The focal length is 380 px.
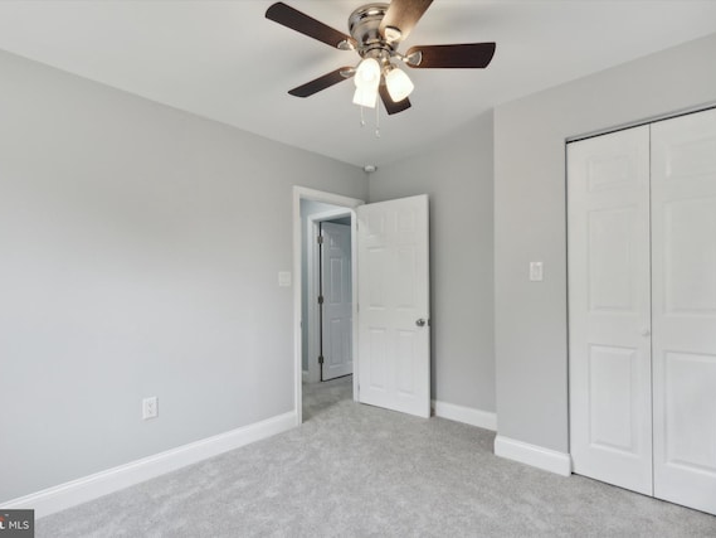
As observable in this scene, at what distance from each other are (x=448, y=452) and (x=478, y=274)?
4.66ft

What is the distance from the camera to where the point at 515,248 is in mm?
2669

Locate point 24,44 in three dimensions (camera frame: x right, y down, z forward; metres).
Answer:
(-1.70, -1.14, 1.92)

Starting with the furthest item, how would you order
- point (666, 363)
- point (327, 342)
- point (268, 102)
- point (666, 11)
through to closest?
point (327, 342)
point (268, 102)
point (666, 363)
point (666, 11)

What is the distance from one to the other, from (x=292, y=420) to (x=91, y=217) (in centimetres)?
216

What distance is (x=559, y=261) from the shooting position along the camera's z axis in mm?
2484

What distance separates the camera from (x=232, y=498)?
220 cm

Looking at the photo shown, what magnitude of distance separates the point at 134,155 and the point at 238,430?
82.0 inches

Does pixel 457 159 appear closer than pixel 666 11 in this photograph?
No

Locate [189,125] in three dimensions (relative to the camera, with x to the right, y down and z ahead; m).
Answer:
(-1.21, -1.02, 2.72)

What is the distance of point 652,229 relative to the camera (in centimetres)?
219

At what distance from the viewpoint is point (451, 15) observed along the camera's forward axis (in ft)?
5.78

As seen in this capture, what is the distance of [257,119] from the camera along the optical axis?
2859mm

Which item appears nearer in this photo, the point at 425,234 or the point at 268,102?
the point at 268,102

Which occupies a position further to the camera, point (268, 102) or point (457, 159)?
point (457, 159)

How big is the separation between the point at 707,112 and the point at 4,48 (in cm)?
367

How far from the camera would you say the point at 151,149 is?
252cm

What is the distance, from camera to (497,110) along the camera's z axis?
8.95 feet

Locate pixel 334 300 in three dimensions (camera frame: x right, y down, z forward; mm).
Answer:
(-310, 402, 4908)

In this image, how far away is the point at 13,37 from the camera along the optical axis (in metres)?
1.86

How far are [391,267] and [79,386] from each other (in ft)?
8.36

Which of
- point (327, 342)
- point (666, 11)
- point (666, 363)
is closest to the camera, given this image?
point (666, 11)

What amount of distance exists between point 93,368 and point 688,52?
3716 millimetres
